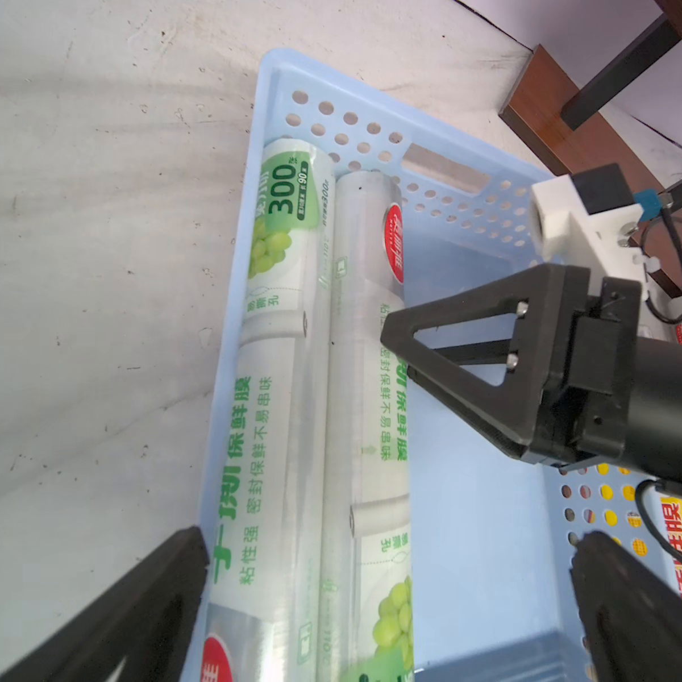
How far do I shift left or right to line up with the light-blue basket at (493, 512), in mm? right by 69 mm
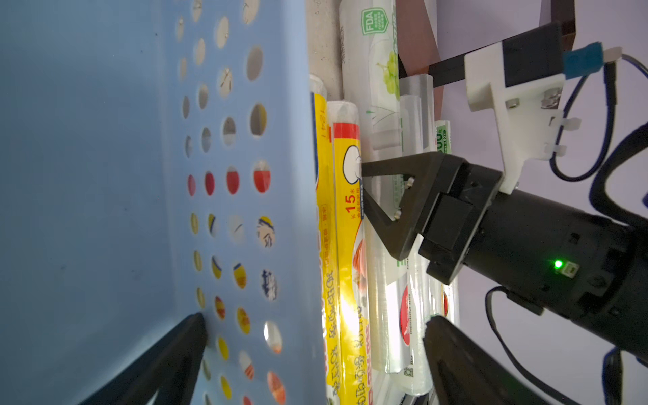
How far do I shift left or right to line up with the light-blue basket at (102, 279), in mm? left by 86 mm
